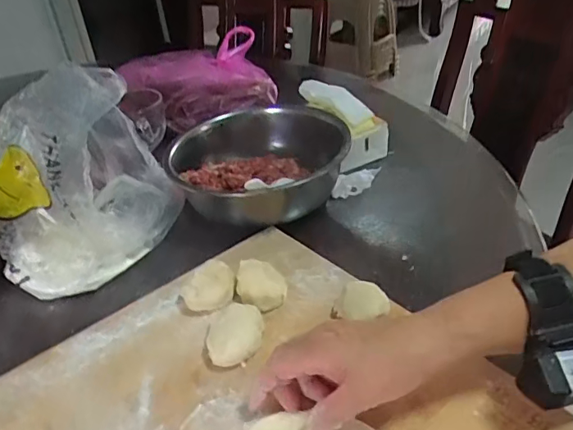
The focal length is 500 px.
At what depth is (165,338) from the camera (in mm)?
453

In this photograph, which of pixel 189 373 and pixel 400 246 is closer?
pixel 189 373

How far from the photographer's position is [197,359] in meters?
0.426

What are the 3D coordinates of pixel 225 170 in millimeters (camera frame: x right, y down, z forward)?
(-78, -57, 638)

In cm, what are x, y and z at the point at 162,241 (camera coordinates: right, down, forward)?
(-14.2, 3.1, 58.0)

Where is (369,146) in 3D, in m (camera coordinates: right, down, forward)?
(0.114, -0.094, 0.692)

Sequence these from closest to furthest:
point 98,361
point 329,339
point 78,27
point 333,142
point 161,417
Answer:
point 329,339 → point 161,417 → point 98,361 → point 333,142 → point 78,27

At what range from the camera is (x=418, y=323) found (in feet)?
1.126

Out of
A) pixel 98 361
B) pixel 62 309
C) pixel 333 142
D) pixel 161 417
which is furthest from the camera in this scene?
pixel 333 142

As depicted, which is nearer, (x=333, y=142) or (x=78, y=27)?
(x=333, y=142)

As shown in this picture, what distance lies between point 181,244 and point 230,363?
19.9cm

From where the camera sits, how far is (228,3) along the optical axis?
1.430 metres

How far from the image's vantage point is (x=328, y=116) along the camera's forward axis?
654 mm

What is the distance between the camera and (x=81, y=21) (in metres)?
1.693

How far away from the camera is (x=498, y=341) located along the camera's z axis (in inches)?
13.26

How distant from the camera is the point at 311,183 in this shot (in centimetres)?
53.8

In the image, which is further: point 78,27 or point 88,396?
point 78,27

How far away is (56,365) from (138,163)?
1.092ft

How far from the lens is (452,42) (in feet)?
3.481

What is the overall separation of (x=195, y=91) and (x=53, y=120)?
209mm

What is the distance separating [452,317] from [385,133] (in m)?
0.388

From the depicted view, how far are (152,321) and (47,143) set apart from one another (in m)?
0.296

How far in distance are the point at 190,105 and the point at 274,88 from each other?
0.138 meters
